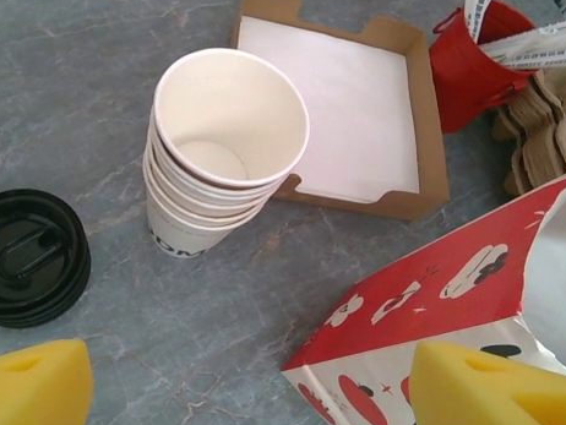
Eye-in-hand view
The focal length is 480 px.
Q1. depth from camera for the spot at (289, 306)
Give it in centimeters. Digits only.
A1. 42.1

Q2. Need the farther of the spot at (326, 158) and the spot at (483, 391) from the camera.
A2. spot at (326, 158)

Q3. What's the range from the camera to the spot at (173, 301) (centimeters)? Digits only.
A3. 38.8

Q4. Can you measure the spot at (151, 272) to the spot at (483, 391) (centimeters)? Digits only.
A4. 34.6

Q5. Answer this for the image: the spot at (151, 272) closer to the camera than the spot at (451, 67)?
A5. yes

